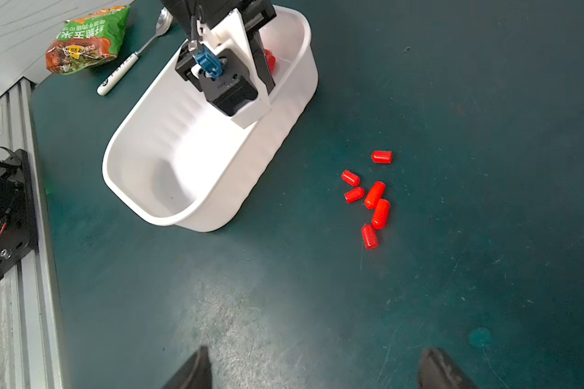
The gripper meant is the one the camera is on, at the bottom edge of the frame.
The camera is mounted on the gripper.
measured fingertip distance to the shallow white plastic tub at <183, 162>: 0.351 m
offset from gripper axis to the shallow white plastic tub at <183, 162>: left by 0.162 m / down by 0.053 m
